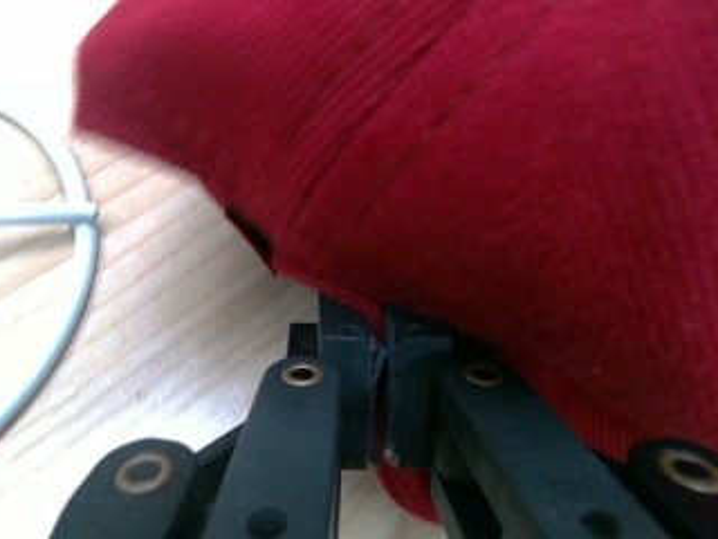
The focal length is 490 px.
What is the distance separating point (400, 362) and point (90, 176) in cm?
11.6

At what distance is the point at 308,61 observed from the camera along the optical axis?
70 millimetres

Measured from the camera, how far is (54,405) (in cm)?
11.0

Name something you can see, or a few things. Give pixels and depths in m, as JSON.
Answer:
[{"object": "cap", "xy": [532, 169], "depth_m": 0.073}]

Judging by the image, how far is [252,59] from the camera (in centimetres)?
7.7

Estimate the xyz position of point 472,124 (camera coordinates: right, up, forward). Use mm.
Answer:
(16, 21, 73)

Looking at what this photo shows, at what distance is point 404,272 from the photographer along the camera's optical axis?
73 mm

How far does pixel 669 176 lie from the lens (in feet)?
0.234

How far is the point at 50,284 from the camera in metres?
0.123

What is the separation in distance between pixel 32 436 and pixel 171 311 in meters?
0.043

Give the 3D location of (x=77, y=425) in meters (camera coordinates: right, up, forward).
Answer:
(-0.066, -0.037, 0.108)

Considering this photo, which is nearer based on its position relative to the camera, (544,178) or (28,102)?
(544,178)

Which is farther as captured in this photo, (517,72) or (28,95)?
(28,95)

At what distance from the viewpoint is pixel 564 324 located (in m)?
0.083

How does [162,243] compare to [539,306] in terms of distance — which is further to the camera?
[162,243]

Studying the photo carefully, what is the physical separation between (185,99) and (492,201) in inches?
2.12

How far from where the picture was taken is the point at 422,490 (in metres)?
0.089

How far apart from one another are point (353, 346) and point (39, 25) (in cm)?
17.8
